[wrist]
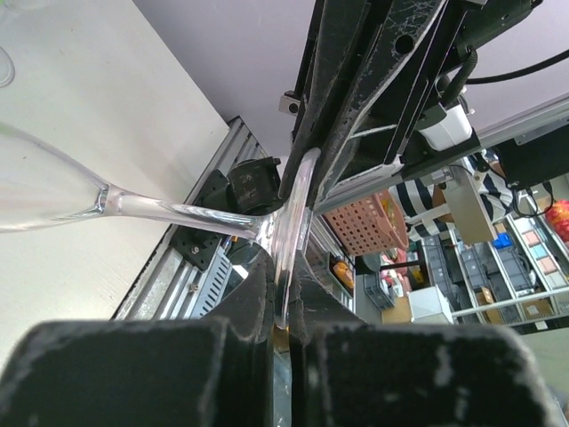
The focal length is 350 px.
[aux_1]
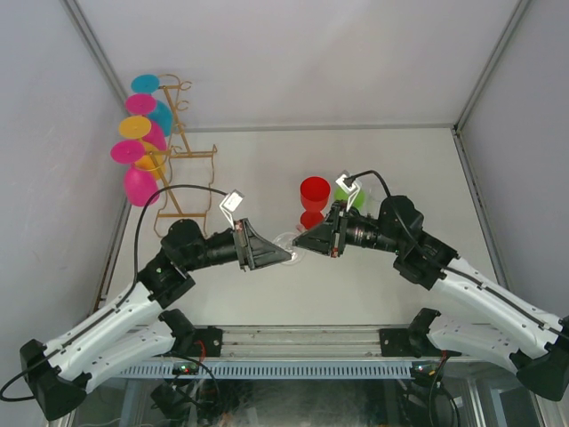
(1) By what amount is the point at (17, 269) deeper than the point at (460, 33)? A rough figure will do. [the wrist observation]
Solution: 9 cm
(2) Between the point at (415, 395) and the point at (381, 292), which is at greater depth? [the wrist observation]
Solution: the point at (381, 292)
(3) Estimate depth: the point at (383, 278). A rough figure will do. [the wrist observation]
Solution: 382 cm
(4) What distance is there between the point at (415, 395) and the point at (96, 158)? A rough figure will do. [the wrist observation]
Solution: 49 cm
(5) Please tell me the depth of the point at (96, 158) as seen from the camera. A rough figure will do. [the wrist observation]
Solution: 44 cm
